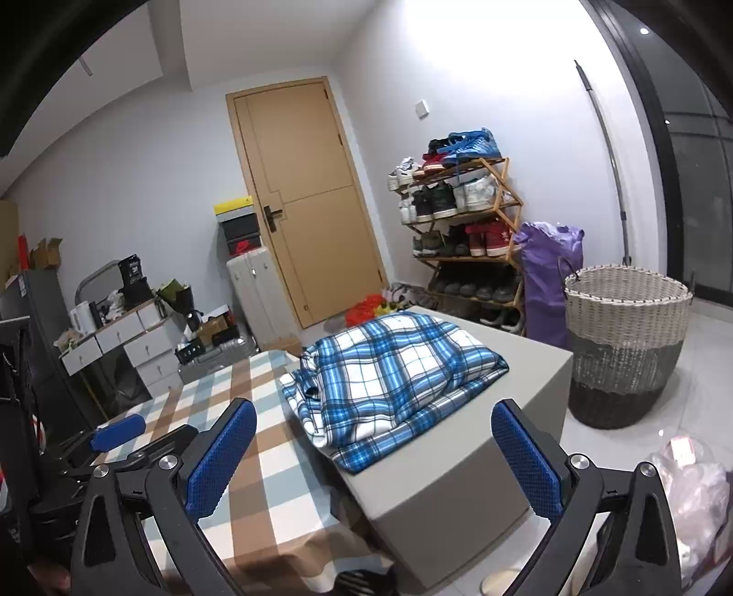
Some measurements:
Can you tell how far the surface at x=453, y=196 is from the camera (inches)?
44.7 inches

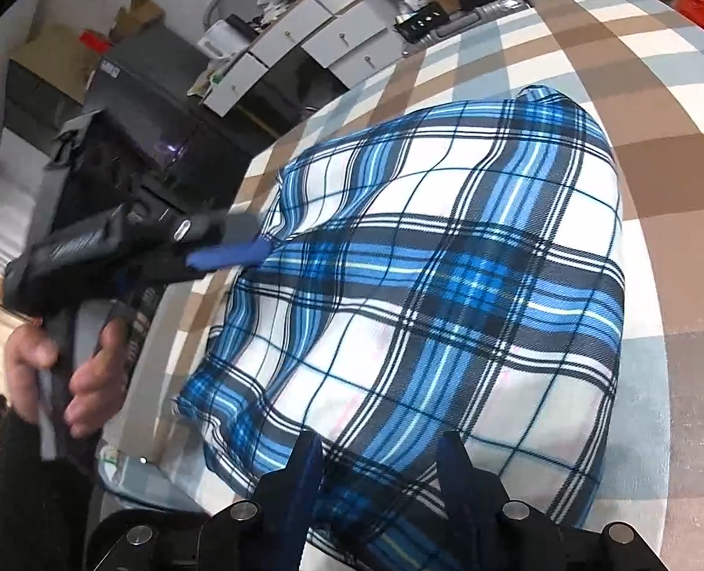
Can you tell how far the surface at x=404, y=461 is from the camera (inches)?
4.5 inches

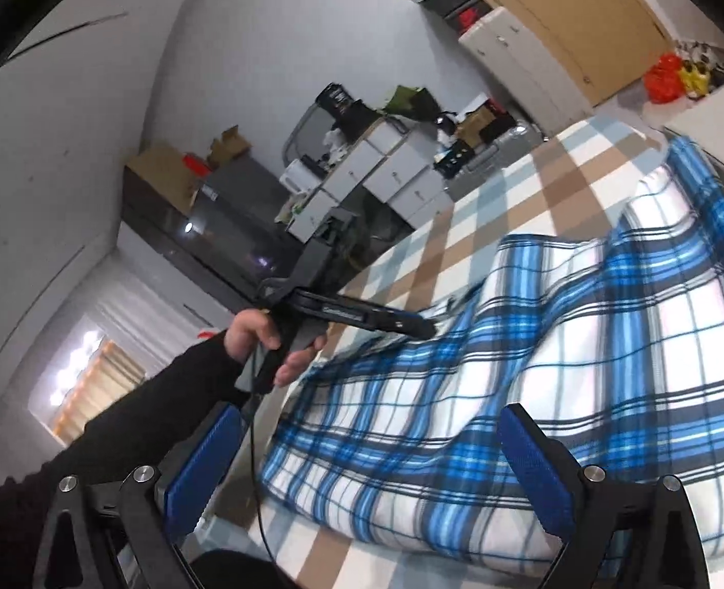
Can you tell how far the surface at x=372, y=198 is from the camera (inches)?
72.8 inches

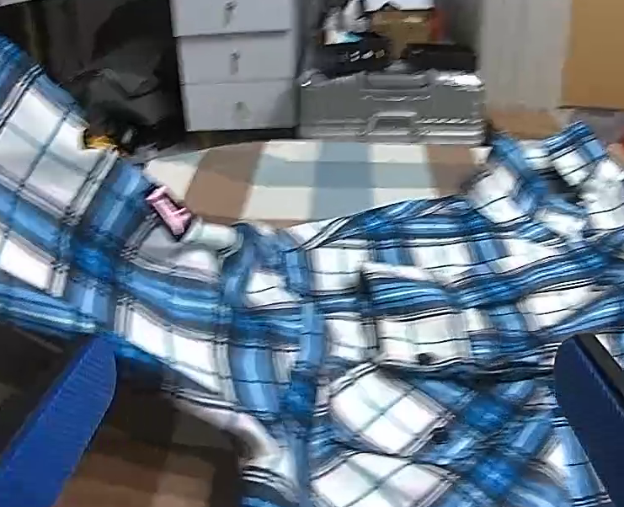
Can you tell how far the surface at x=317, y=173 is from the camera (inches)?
21.1 inches

